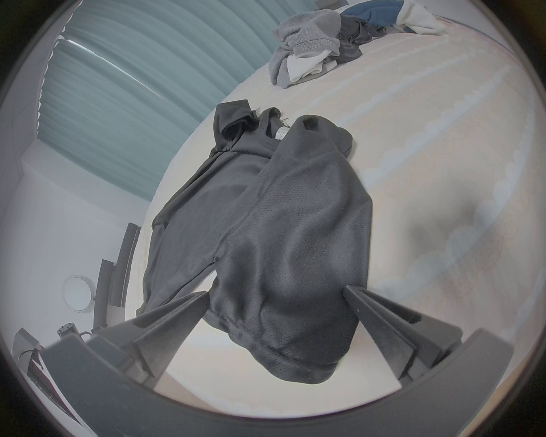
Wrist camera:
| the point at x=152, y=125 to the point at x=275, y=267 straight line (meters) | 1.942 |
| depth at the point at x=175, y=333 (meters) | 0.051 |
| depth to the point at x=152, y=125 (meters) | 1.131 |
